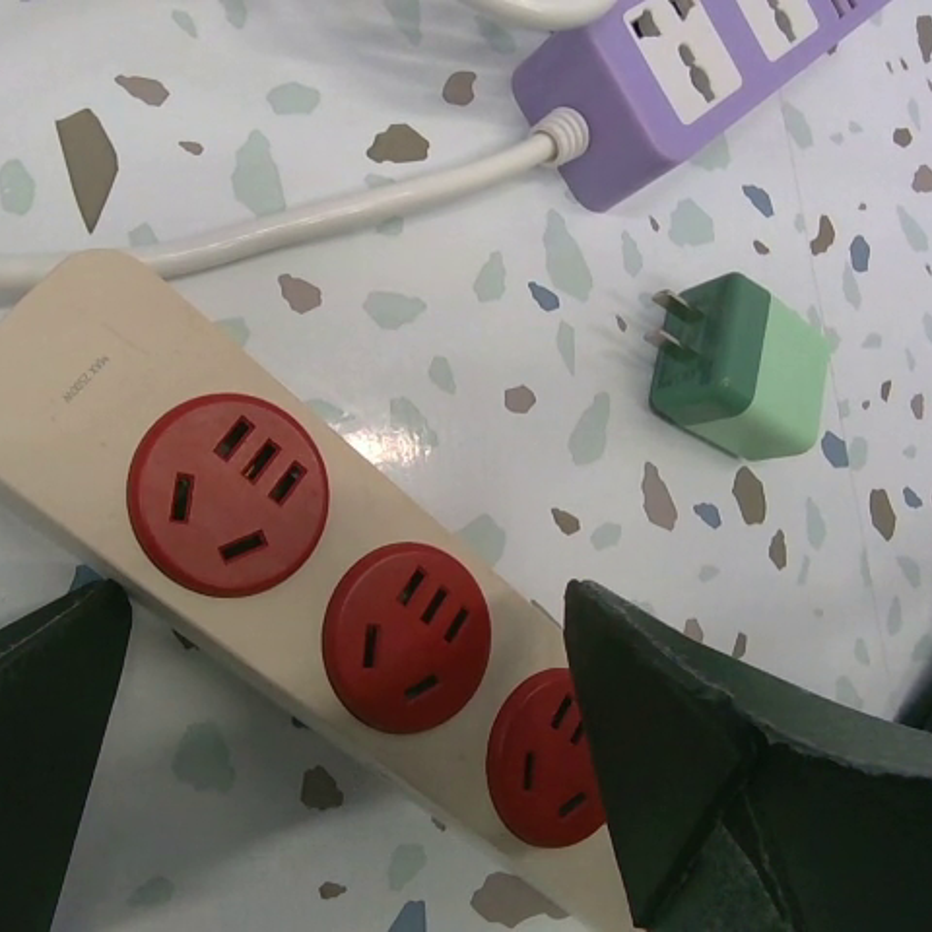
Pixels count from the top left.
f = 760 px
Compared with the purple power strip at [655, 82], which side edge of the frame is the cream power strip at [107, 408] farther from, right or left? right
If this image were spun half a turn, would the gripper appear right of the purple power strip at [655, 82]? yes
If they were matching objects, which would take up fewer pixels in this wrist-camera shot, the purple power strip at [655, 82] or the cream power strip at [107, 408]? the purple power strip
